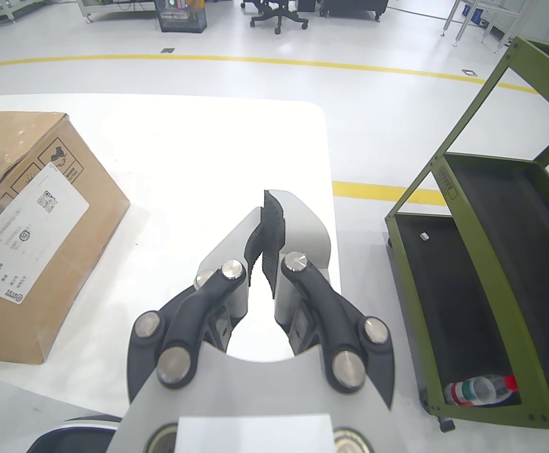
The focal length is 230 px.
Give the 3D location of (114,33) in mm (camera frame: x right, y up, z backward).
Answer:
(-1719, 2063, -2153)

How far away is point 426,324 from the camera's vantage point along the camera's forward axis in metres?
0.738

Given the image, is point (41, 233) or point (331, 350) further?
point (41, 233)

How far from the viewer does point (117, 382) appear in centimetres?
24.9

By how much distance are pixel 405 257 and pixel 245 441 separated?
0.925 meters

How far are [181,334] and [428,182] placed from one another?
1.454m

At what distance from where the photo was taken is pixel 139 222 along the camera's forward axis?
35.1 cm

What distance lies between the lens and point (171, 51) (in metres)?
1.918

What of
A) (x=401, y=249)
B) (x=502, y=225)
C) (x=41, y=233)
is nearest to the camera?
(x=41, y=233)

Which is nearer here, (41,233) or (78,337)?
(41,233)

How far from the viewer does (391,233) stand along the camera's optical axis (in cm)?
92.3

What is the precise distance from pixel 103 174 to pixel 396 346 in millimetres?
967

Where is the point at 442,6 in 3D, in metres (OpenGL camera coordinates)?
(2.521, 3.273, -3.002)

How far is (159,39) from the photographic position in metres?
2.051

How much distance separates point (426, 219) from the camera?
949 millimetres

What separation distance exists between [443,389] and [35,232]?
95.5 centimetres

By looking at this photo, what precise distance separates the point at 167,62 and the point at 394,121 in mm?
1888

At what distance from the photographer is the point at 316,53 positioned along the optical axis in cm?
196.4

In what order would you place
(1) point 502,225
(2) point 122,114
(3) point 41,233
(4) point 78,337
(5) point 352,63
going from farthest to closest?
(5) point 352,63 > (1) point 502,225 > (2) point 122,114 > (4) point 78,337 > (3) point 41,233

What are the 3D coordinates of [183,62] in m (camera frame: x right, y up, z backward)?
(-0.793, 1.405, -1.827)

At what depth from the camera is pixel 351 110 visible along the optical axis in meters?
1.525

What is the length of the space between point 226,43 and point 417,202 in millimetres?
2198

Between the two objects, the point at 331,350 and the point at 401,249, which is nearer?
the point at 331,350
